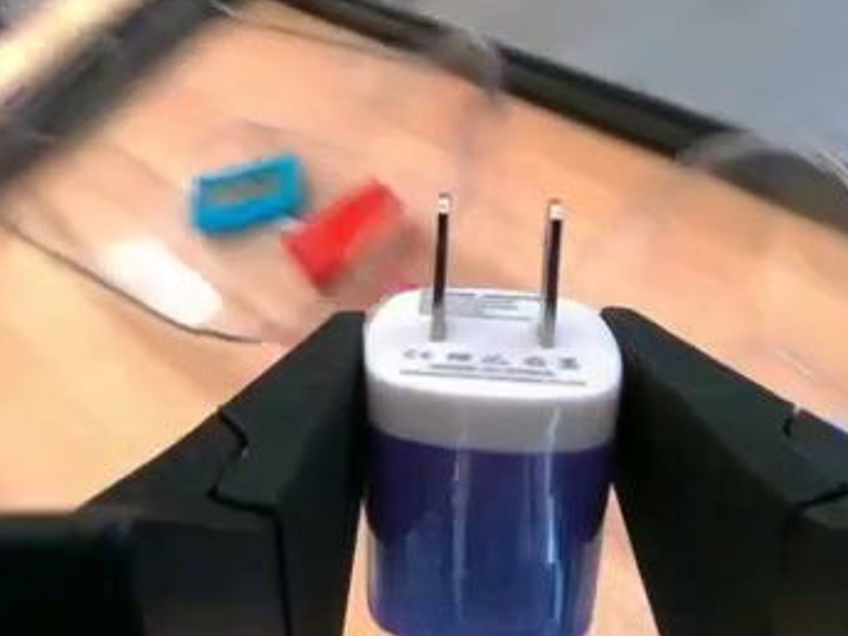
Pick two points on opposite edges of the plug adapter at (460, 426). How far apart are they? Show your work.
True size ≈ 2.6 cm
Opposite edges: (373, 426), (612, 426)
Apparent size = 612 - 373 = 239 px
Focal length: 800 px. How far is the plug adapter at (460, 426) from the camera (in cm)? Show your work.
Distance from the camera = focal length * true size / apparent size = 800 * 2.6 / 239 = 8.7 cm
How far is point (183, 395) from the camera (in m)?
0.399
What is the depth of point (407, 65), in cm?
51.9
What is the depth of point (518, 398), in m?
0.084
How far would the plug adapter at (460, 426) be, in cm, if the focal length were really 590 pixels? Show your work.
Distance from the camera = focal length * true size / apparent size = 590 * 2.6 / 239 = 6.4 cm
